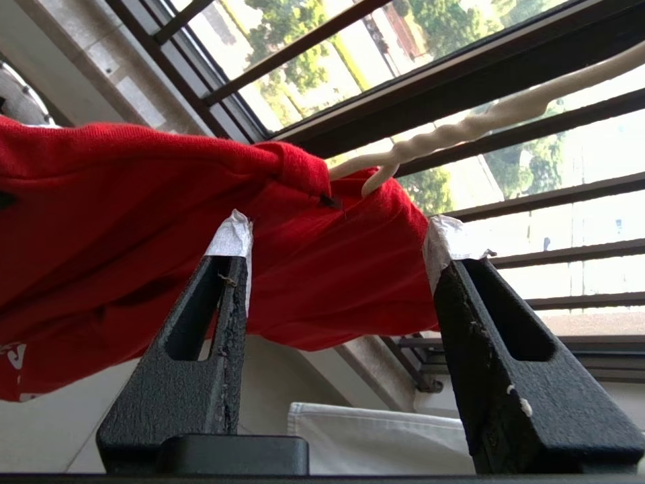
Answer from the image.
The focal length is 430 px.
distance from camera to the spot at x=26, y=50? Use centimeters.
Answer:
71.1
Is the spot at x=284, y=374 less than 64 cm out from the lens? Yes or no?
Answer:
no
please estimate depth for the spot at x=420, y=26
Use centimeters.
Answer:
71.0
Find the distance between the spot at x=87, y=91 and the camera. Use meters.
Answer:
0.749
